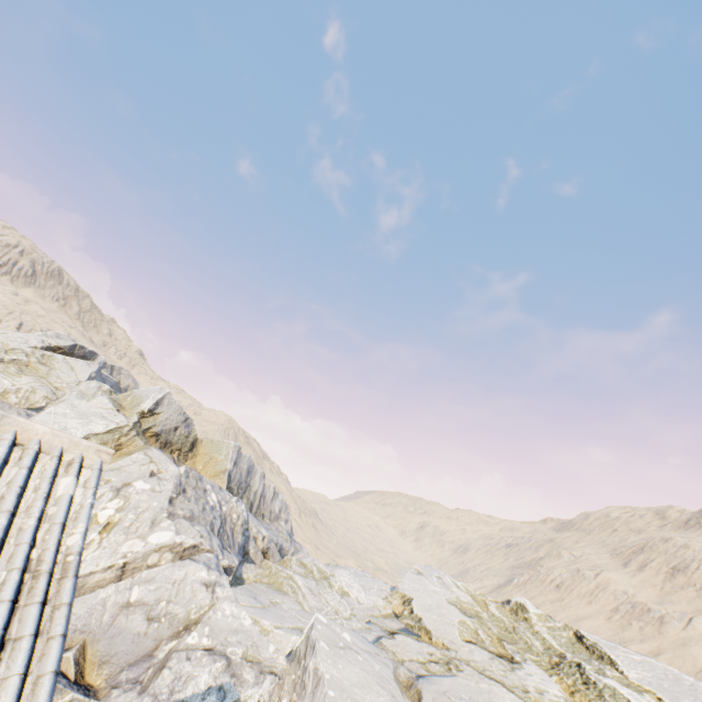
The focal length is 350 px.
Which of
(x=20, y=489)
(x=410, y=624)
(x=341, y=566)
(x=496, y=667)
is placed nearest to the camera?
(x=20, y=489)

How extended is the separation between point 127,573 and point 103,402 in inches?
552

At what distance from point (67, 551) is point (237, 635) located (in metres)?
9.23

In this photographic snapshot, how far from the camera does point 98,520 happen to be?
517 inches

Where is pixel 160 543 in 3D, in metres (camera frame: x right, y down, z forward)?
(-6.61, 6.68, 12.19)

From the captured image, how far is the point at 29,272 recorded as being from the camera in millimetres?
78438

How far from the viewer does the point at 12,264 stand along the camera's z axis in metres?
75.4

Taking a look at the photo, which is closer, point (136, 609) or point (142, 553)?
point (136, 609)

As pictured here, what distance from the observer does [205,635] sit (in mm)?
9367

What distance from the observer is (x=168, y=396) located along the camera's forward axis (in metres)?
24.5

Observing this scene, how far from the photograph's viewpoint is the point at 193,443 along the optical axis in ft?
85.1

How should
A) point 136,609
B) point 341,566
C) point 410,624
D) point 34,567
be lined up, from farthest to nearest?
point 341,566
point 410,624
point 136,609
point 34,567

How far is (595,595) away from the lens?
187ft

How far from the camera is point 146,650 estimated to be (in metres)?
9.24

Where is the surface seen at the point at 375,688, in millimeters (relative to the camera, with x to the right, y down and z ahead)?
(598, 8175, 8508)

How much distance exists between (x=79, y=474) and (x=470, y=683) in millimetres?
11109

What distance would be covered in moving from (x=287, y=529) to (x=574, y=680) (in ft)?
87.5

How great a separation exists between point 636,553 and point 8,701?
99660mm

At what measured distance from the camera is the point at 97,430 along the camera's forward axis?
2048cm

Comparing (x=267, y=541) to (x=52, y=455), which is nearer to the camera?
(x=52, y=455)

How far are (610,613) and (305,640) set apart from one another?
6519cm

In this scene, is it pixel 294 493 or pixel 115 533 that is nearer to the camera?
pixel 115 533

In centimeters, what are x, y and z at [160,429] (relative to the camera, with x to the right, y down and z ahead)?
(-1272, 524, 2345)
